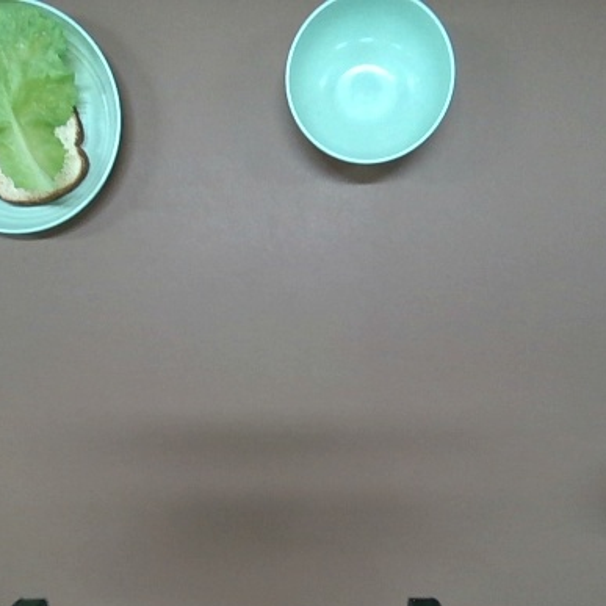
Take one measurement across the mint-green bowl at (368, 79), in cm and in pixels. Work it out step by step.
Physical span ≈ 13.8 cm
Opposite edges: (285, 82), (454, 82)
Span in the image = 454 − 285 = 169 px
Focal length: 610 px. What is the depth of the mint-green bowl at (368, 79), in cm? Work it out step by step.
Depth = focal length × physical span / span in the image = 610 × 13.8 / 169 = 49.8 cm
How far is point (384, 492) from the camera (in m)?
0.592
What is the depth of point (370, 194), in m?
0.550
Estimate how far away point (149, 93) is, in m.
0.547
